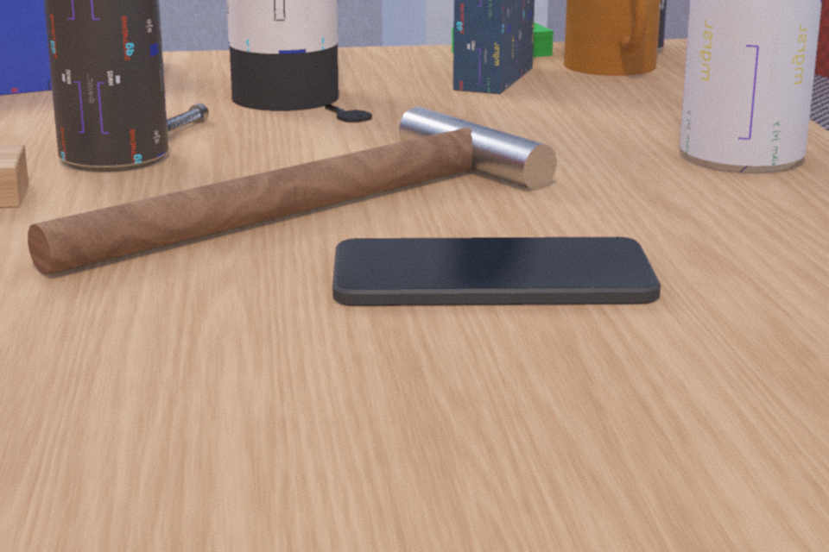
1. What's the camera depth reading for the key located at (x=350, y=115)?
Roughly 0.95 m
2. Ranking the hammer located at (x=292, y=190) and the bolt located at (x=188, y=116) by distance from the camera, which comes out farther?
The bolt
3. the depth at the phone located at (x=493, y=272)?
Roughly 0.66 m
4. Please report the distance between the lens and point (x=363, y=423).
Roughly 0.53 m
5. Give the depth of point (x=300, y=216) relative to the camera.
Roughly 0.76 m
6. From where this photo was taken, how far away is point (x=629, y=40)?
Roughly 1.03 m
